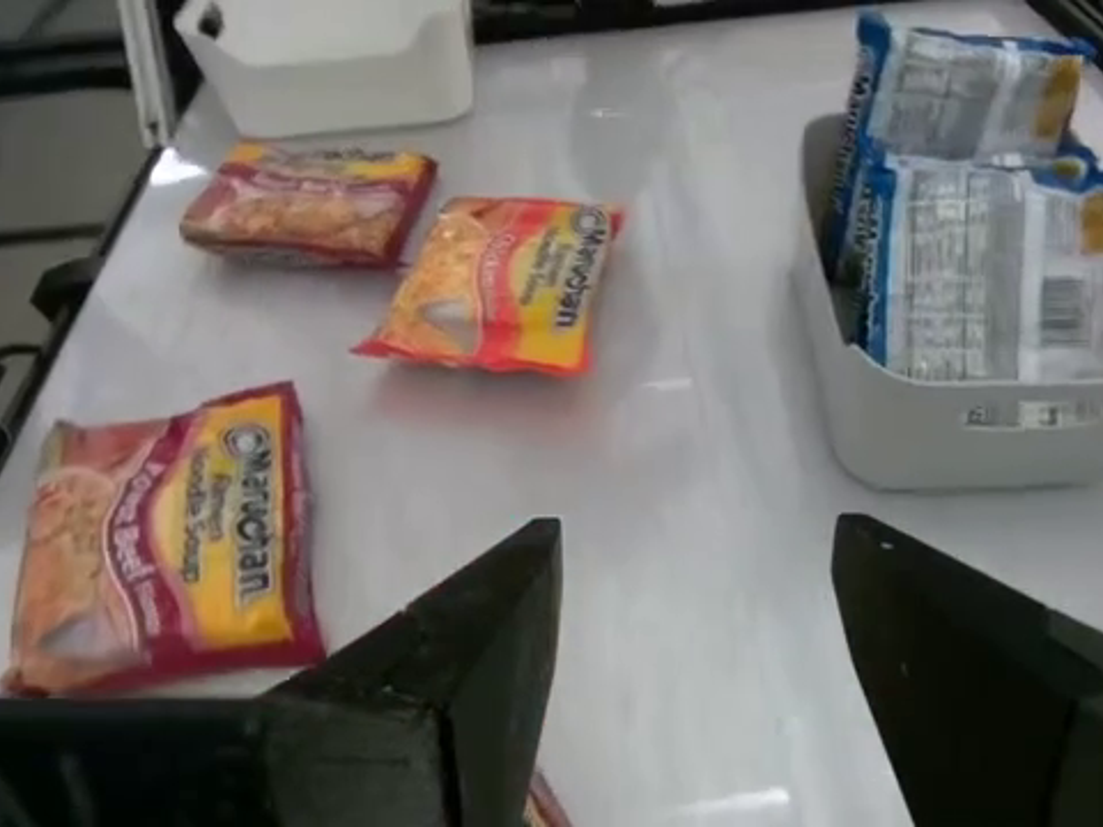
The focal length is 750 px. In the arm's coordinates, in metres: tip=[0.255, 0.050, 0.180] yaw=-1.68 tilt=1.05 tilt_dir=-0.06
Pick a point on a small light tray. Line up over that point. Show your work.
Small light tray: pixel (1035, 419)
Spot straight below the gripper: (694, 824)
Gap right in the image ≈ 0.139 m
Gap up in the image ≈ 0.128 m
Image right, in the arm's axes = (cos(yaw), sin(yaw)) = (cos(-1.68), sin(-1.68)) = (-0.109, -0.994)
Image up, in the arm's axes = (-sin(yaw), cos(yaw)) = (0.994, -0.109)
Move = gap right × image right + gap up × image up = 0.139 × (-0.109, -0.994) + 0.128 × (0.994, -0.109) = (0.112, -0.152) m
New position = tip + move = (0.255, 0.050) + (0.112, -0.152) = (0.367, -0.102) m
Length of the move = √(0.112² + (-0.152)²) = 0.189 m
Lined up already (within 0.02 m)? 0.189 ≥ 0.02, so no
